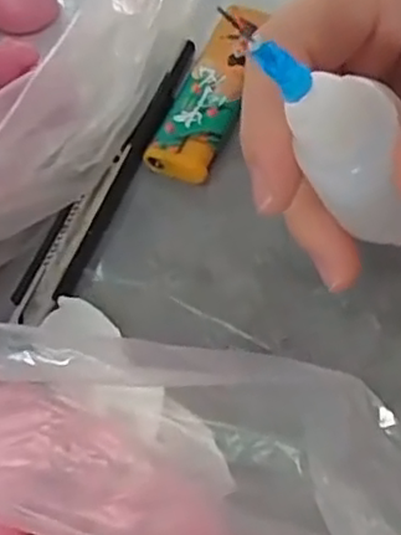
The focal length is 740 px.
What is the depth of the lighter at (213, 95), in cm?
27.6
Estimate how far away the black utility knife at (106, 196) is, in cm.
25.8
